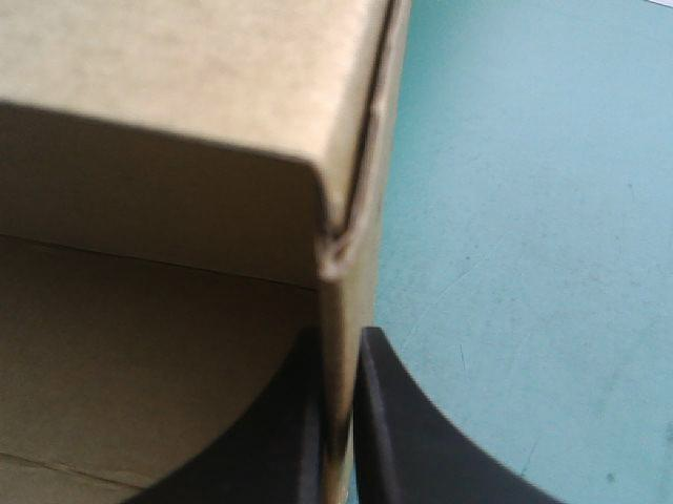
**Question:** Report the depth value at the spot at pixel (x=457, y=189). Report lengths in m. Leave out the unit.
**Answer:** 0.312

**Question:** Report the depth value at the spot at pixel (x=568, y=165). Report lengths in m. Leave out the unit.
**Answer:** 0.326

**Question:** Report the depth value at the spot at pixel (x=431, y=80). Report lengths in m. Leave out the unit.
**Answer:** 0.367

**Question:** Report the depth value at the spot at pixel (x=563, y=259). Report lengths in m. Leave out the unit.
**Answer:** 0.287

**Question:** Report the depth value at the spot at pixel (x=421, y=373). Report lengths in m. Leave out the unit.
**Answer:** 0.246

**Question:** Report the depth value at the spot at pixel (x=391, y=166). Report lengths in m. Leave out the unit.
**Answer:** 0.320

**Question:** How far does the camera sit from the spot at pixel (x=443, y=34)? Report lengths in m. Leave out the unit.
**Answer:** 0.392

